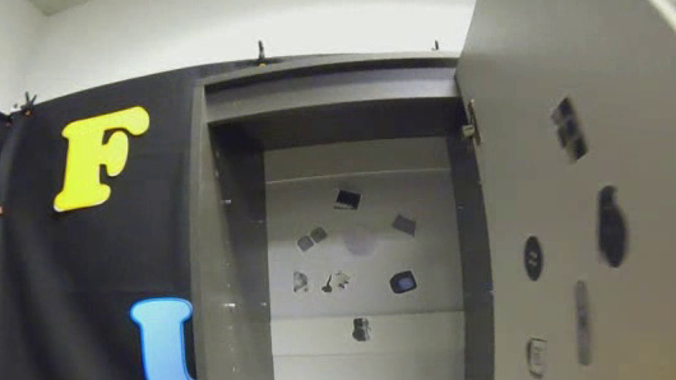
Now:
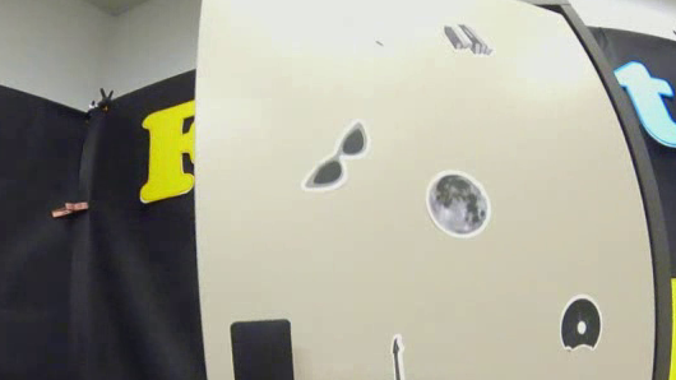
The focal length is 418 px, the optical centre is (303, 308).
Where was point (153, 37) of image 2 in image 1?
[79, 43]
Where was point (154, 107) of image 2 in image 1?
[76, 116]
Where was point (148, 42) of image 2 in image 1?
[74, 48]
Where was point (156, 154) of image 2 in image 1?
[73, 164]
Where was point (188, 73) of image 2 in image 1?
[117, 83]
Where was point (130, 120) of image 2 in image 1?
[51, 127]
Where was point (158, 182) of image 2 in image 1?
[73, 192]
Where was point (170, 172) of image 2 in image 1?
[86, 182]
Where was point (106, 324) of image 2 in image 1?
[15, 330]
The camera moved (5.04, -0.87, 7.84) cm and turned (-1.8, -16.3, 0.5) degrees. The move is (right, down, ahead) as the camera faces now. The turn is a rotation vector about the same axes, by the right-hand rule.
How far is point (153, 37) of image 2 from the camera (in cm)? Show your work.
In image 1: (79, 43)
Lens distortion: too large to triangulate
Depth by eye ≈ 110.4 cm
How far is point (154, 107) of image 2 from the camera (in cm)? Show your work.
In image 1: (76, 116)
Lens distortion: too large to triangulate
Depth by eye ≈ 101.4 cm
